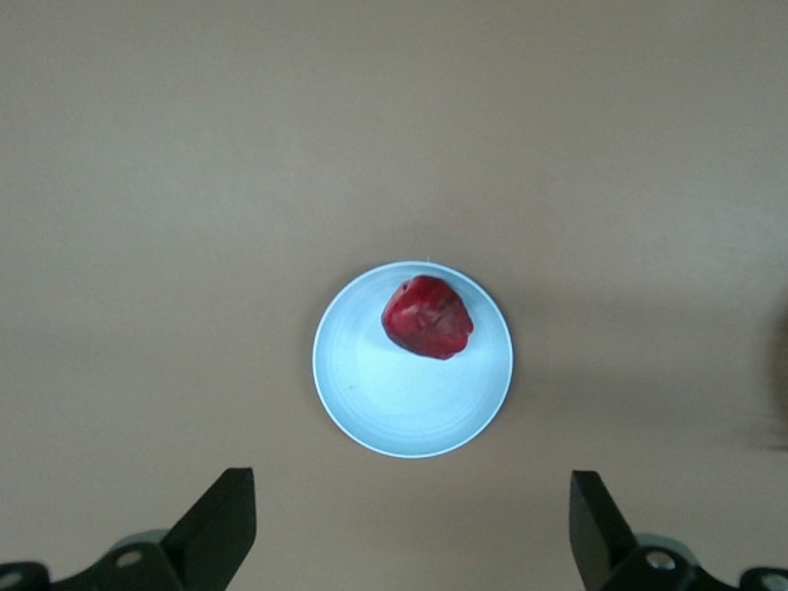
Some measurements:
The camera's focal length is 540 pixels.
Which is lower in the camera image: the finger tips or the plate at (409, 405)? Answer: the finger tips
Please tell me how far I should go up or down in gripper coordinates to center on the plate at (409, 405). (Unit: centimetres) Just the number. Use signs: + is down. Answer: 8.2
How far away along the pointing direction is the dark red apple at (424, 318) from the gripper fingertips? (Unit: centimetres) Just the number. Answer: 31.7
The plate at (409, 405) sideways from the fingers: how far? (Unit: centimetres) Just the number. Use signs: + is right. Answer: -2.9
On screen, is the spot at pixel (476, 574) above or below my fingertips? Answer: below
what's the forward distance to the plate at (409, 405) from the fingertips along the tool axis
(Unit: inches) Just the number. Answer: 15.3
